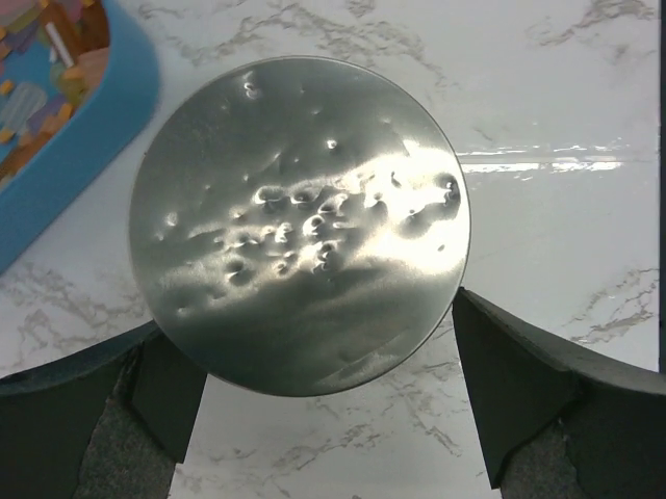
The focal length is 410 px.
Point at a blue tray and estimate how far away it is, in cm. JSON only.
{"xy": [119, 109], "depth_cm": 18.3}
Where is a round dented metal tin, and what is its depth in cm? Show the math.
Pixel: (299, 212)
Endpoints: (129, 226), (469, 226)
Size in pixels = 469 - 129 = 340 px
Physical size ≈ 7.2 cm
Distance from the camera = focal length · physical size / size in pixels = 410 · 7.2 / 340 = 8.7 cm
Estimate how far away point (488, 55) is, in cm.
19.4
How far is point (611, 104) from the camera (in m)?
0.189
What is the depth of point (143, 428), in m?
0.092
